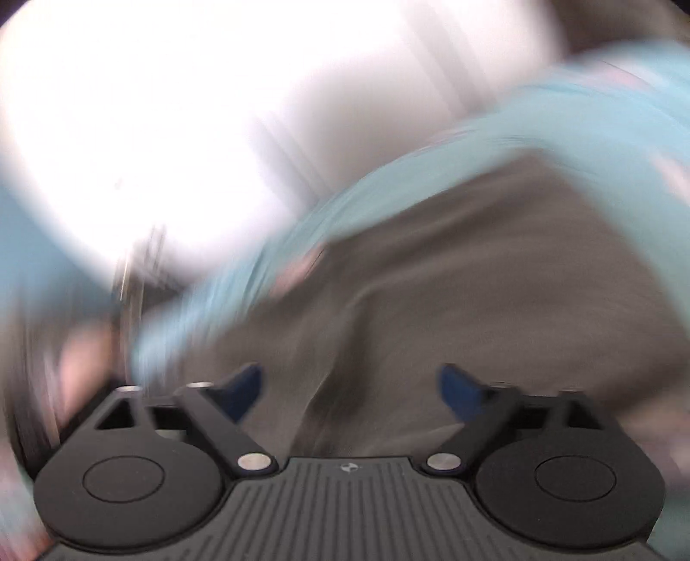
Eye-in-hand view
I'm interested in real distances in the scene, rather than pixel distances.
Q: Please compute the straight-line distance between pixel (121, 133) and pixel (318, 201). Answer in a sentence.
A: The segment joining pixel (121, 133) and pixel (318, 201) has a length of 1034 mm.
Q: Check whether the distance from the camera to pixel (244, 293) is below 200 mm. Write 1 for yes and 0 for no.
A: 0
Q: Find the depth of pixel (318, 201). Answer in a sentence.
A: The depth of pixel (318, 201) is 1470 mm.
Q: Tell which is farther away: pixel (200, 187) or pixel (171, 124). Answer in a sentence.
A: Of the two, pixel (200, 187) and pixel (171, 124), the farther is pixel (200, 187).
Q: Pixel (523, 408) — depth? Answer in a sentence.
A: Pixel (523, 408) is at a depth of 75 mm.
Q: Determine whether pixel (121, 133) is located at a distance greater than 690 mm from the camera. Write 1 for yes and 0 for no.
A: 1
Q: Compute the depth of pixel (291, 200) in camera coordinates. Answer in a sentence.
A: In this image, the depth of pixel (291, 200) is roughly 1461 mm.
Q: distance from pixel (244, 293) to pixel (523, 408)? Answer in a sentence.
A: Between pixel (244, 293) and pixel (523, 408), the distance is 516 mm.
